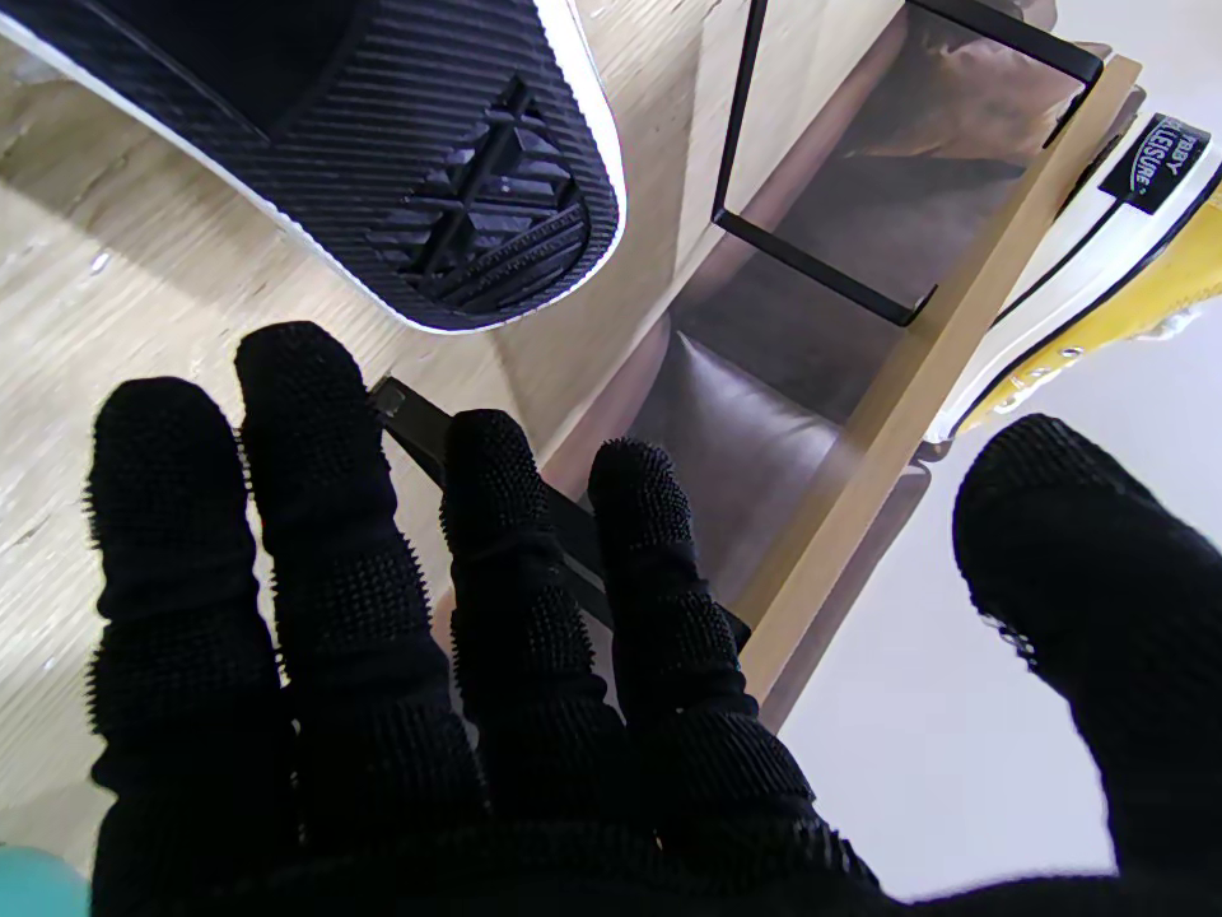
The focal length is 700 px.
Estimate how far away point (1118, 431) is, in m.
0.43
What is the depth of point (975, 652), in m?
0.41
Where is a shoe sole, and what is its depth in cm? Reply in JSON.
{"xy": [1109, 237], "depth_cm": 23.6}
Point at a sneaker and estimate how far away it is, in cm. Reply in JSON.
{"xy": [1160, 170], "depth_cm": 22.4}
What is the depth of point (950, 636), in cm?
41.0
